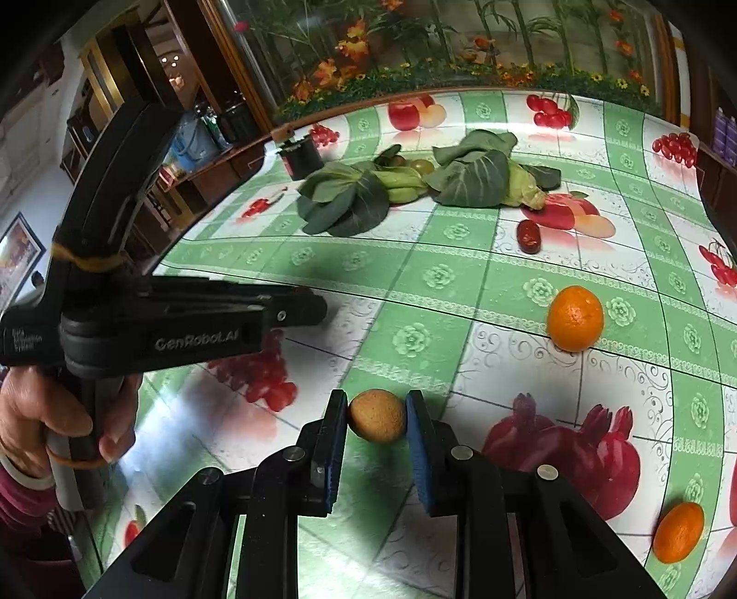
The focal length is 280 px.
How far into the scene is the spot at pixel (287, 226), counting from the camera? (Unit: cm) Digits only.
29.6
Range to the small tan round fruit at (378, 415)? (Unit: cm) Digits only.
10.8
how much deeper in the frame is the red date at (529, 235) than the spot at pixel (177, 534)
(Unit: cm) Digits only.
12.2
Between the orange at (576, 318) and the spot at pixel (161, 231), what's closest to the camera?
orange at (576, 318)
In this picture, how far from the camera is the spot at pixel (460, 263)? (Unit: cm) Digits only.
18.7
